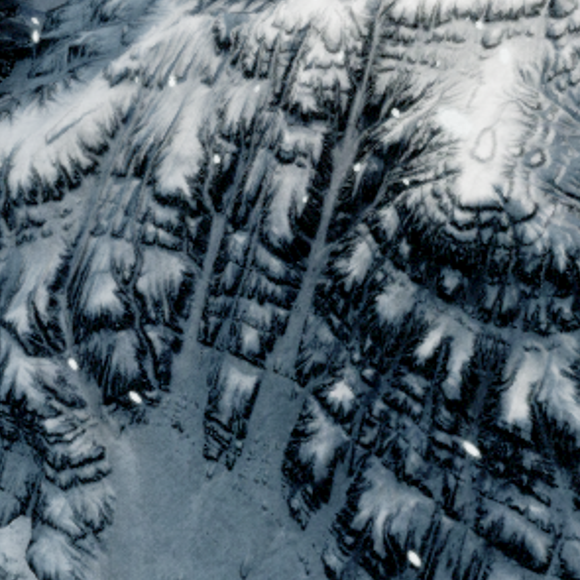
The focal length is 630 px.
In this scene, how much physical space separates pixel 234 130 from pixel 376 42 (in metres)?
0.98

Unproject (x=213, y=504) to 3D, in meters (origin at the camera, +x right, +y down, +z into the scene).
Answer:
(-0.45, 1.24, 3.74)

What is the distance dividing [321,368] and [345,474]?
55 cm

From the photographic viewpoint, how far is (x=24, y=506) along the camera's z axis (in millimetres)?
4199

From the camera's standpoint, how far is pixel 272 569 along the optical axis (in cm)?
349

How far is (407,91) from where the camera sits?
10.6 ft

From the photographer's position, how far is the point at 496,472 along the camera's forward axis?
2817 mm

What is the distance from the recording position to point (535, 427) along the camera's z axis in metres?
2.70

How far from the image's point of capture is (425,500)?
3.02 meters

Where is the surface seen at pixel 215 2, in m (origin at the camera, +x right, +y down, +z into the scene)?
(-0.54, -2.06, 4.37)

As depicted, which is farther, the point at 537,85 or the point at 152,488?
the point at 152,488

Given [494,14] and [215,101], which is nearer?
[494,14]

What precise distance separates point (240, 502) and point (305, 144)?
2063mm

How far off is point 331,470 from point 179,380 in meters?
1.14

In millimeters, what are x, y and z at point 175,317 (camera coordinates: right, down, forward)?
(-710, 160, 3907)

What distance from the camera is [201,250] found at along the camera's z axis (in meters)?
3.88

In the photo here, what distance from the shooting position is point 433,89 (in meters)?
3.15

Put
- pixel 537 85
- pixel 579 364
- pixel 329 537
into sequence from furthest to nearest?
pixel 329 537 > pixel 537 85 > pixel 579 364

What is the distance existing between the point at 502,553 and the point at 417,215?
5.03 feet

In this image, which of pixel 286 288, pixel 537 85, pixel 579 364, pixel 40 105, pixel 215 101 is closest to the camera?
pixel 579 364

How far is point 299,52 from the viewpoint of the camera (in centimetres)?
359

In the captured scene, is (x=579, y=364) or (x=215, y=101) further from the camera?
(x=215, y=101)

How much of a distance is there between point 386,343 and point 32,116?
3.21m
